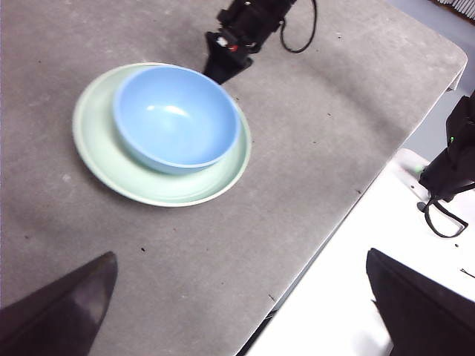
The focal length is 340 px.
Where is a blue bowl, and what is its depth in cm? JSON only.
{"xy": [177, 119], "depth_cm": 46.5}
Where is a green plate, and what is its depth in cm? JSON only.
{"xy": [102, 153], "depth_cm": 40.2}
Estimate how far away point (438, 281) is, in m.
0.45
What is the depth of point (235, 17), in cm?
44.9
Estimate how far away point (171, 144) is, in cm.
44.9
